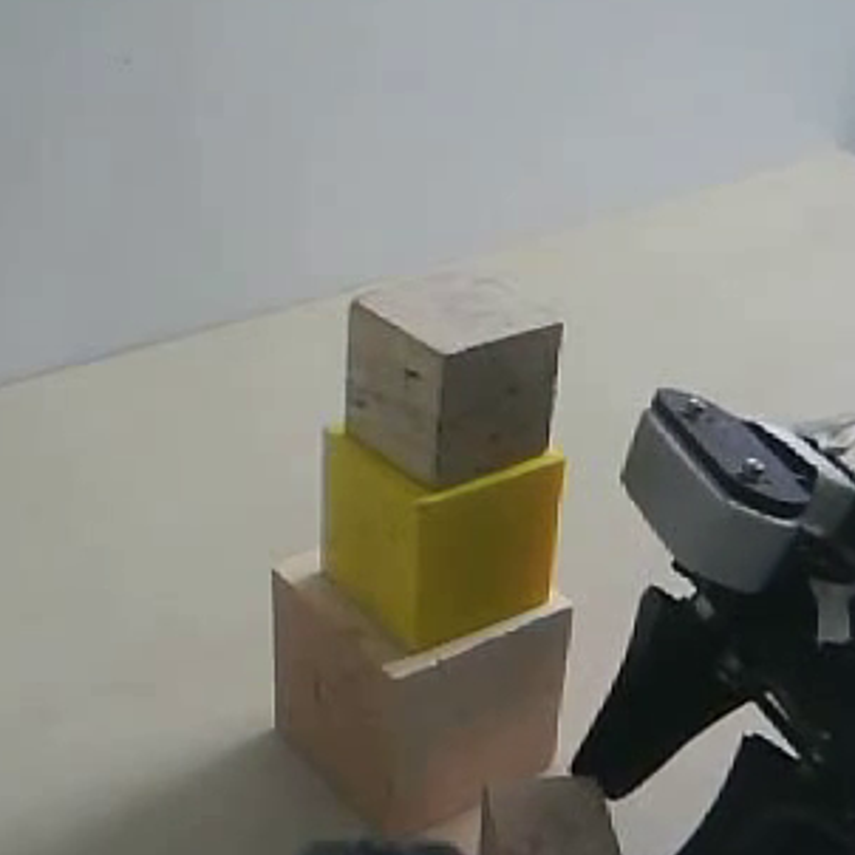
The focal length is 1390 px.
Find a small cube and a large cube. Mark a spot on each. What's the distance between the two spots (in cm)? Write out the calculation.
Small cube: pixel (454, 355), depth ≈ 42.0 cm
Large cube: pixel (411, 734), depth ≈ 48.2 cm
Offset in the image plane ≈ 12.2 cm
Depth offset = 48.2 − 42.0 = 6.2 cm
Distance = √(offset in the image plane² + depth offset²) = √(12.2² + 6.2²) = 13.7 cm
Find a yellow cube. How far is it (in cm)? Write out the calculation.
Location: (443, 564)
Edge pixels: (324, 534), (552, 558)
Size in pixels = √((552 − 324)² + (558 − 534)²) = 229 px
True size ≈ 8.1 cm
Depth = focal length × true size ÷ size in pixels = 1390 × 8.1 ÷ 229 = 49.2 cm
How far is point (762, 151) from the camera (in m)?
1.086
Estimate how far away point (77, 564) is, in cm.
64.9
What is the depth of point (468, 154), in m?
0.911
